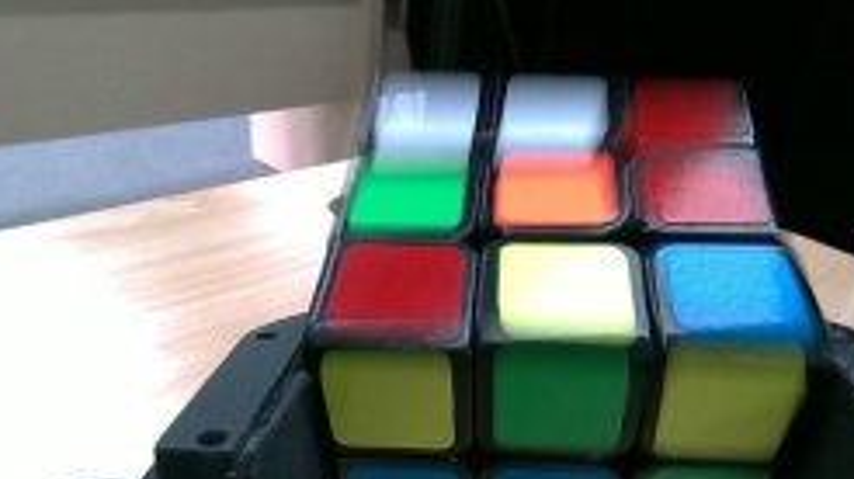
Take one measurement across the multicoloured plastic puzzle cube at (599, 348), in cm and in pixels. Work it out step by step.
Actual size ≈ 5.8 cm
Opposite edges: (310, 348), (817, 348)
Size in pixels = 817 − 310 = 507 px
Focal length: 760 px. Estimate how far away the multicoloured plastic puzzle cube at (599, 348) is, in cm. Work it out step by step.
Depth = focal length × actual size ÷ size in pixels = 760 × 5.8 ÷ 507 = 8.7 cm
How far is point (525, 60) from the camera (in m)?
1.615
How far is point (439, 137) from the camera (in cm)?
11.8
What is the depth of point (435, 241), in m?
0.097
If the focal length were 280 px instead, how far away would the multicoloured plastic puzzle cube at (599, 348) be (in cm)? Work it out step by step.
Depth = focal length × actual size ÷ size in pixels = 280 × 5.8 ÷ 507 = 3.2 cm
